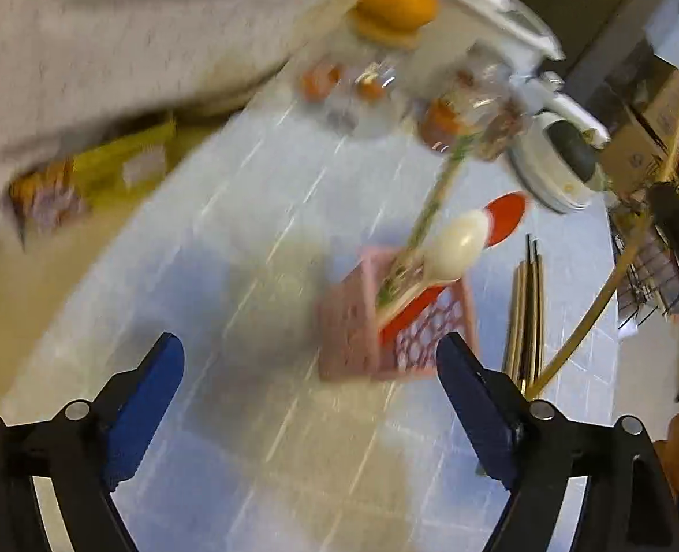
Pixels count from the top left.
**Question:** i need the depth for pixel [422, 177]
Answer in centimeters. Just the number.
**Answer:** 39.2

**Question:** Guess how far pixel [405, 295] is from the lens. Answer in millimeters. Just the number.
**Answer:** 228

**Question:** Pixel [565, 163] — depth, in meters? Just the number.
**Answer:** 0.400

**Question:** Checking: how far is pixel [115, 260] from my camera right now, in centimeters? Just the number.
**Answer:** 24.5

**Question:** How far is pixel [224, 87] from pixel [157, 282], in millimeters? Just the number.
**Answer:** 371

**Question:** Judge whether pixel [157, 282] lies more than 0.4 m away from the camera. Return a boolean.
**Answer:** False

